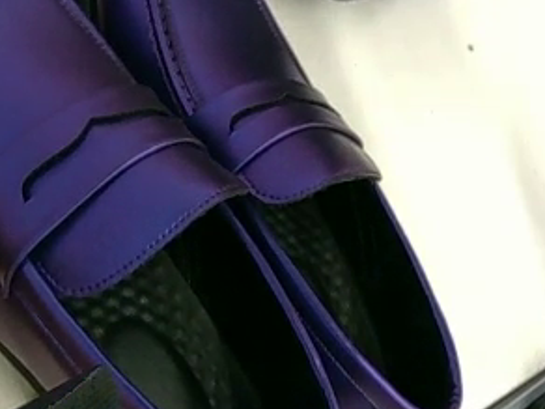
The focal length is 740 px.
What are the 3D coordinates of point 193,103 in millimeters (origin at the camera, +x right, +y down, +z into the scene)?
(-31, -40, 307)

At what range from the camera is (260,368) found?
0.998ft

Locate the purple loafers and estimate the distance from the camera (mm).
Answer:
(34, 146), 253 mm

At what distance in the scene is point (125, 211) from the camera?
24.8cm

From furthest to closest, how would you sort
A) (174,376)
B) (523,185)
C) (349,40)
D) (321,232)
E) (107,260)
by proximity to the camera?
(523,185), (349,40), (321,232), (174,376), (107,260)

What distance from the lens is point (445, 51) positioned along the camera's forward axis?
520 mm

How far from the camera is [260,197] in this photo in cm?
28.6

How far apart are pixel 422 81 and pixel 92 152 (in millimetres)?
300

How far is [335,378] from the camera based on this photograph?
0.963ft

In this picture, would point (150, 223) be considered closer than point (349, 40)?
Yes

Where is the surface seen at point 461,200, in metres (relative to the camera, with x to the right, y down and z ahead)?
(0.131, -0.003, 0.500)

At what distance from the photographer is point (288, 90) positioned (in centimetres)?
32.0

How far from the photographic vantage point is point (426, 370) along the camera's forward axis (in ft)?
1.069

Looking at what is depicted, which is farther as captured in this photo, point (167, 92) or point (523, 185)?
point (523, 185)

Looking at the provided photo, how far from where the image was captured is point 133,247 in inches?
9.62

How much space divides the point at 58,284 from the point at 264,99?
11.3 centimetres

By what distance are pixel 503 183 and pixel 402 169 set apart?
110mm

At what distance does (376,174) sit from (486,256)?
22.3 centimetres
